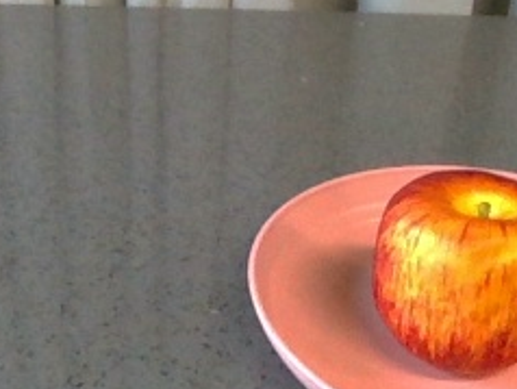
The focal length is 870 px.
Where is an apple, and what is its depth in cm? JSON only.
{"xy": [470, 257], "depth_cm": 29.1}
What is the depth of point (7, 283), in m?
0.385
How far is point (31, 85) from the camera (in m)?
0.590
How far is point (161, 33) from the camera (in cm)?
68.9
